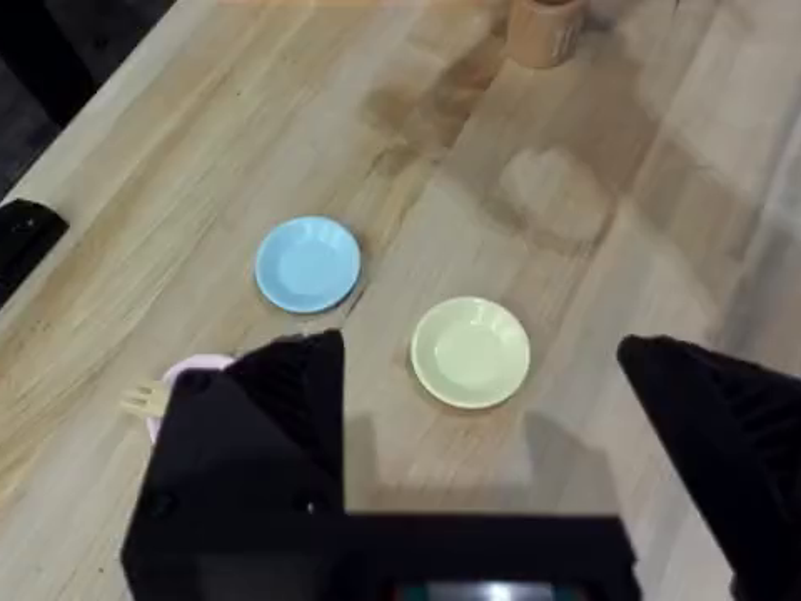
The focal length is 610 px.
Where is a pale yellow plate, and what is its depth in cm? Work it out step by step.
Position in the image: (471, 353)
Endpoints: (411, 353), (529, 353)
Apparent span = 529 - 411 = 118 px
Physical span: about 7.9 cm
Distance = focal length * physical span / apparent span = 610 * 7.9 / 118 = 40.8 cm
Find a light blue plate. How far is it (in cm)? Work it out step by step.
Position in the image: (307, 266)
Endpoints: (256, 265), (359, 265)
Apparent span = 359 - 256 = 103 px
Physical span: about 7.8 cm
Distance = focal length * physical span / apparent span = 610 * 7.8 / 103 = 46.2 cm
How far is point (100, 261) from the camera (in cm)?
48.6
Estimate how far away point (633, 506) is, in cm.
37.4
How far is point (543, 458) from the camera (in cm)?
39.1
